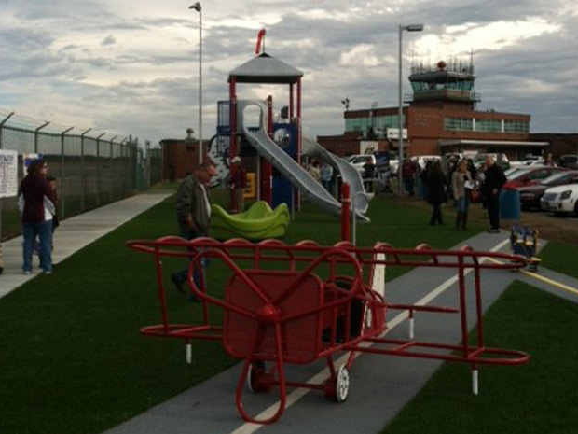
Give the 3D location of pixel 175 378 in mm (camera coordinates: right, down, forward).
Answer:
(-931, 1325, 7242)

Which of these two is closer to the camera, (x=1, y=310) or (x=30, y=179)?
(x=1, y=310)

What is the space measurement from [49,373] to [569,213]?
23961mm

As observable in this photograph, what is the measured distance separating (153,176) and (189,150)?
8.22m

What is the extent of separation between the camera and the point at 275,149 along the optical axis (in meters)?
28.2

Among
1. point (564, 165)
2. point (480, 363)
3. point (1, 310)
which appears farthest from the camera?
point (564, 165)

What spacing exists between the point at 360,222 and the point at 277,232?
565cm

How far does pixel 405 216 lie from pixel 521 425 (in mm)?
22831

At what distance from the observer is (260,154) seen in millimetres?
28578

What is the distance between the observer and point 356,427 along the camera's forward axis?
5938mm

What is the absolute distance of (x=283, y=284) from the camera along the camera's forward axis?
6.40m

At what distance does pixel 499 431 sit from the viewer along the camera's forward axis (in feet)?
19.0

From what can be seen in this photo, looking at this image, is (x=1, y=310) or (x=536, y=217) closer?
(x=1, y=310)

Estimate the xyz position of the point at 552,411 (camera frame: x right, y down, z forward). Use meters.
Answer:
(1.87, 1.38, 6.26)

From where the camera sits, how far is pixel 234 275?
657cm

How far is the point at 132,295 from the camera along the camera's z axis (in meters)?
11.6

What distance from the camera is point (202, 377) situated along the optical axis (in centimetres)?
730

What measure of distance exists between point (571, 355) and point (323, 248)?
2.89 metres

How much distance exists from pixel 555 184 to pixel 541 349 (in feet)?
82.5

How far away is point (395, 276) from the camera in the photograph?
13.7m

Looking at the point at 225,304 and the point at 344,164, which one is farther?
the point at 344,164

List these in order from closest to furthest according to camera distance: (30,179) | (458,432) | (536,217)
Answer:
(458,432)
(30,179)
(536,217)

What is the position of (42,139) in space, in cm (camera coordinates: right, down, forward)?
(-635, -199, 2270)
